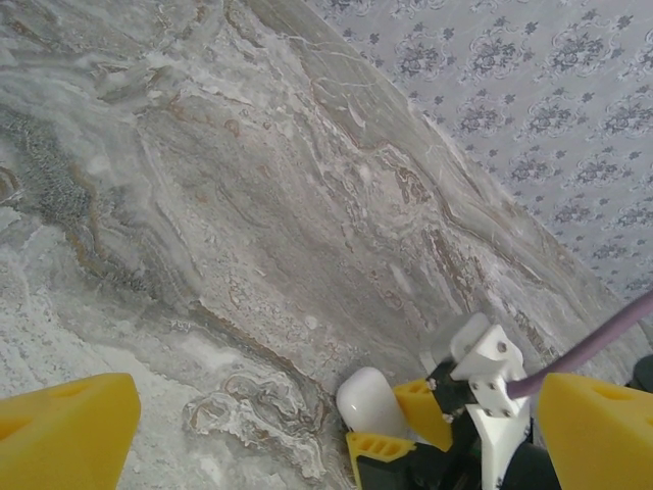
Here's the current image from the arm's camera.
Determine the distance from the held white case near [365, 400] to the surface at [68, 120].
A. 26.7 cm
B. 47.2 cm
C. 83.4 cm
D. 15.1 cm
A. 26.7 cm
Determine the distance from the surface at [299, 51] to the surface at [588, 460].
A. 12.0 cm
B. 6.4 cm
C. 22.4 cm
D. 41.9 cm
D. 41.9 cm
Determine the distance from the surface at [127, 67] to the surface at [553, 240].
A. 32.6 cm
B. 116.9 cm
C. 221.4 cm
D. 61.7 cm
D. 61.7 cm
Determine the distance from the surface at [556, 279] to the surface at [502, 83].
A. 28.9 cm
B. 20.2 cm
A. 28.9 cm
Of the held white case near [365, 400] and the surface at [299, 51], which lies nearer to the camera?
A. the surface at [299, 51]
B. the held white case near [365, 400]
B. the held white case near [365, 400]
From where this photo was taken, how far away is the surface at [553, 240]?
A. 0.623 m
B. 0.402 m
A. 0.623 m
